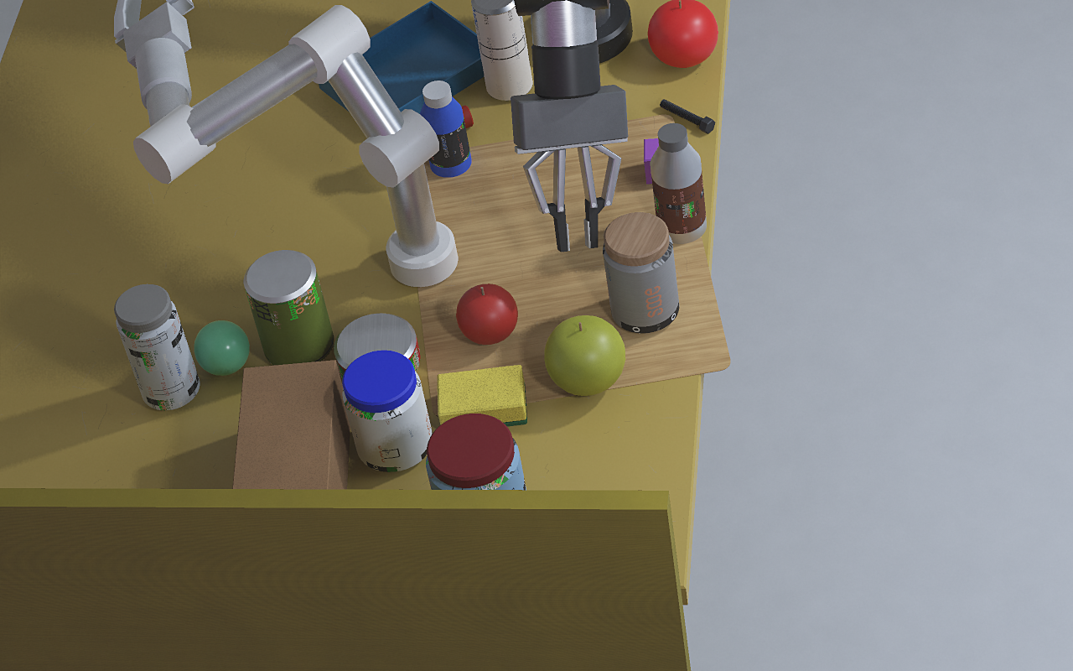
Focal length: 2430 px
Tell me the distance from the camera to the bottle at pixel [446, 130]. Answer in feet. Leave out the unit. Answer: 8.6
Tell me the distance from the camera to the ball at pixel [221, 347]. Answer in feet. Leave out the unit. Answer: 8.1
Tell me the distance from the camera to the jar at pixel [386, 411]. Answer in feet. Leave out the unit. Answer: 7.6
